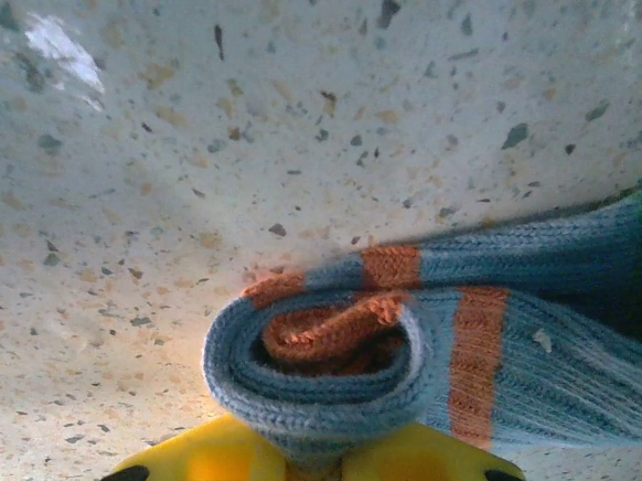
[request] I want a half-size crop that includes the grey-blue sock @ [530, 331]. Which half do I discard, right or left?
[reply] left
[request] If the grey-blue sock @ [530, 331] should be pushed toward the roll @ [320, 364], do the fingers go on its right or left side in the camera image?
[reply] right
